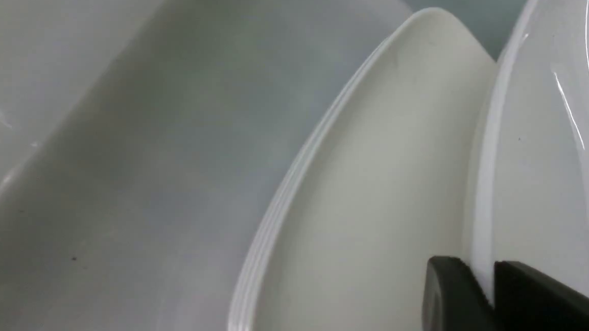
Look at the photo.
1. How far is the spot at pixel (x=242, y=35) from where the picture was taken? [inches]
9.9 inches
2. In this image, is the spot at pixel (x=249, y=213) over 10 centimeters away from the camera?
Yes
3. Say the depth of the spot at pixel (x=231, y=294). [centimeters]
21.5 centimeters
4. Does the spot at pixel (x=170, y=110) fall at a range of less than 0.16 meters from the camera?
No
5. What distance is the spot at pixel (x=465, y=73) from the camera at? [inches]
10.3 inches
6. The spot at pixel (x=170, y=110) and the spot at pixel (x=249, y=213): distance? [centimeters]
6.3 centimeters
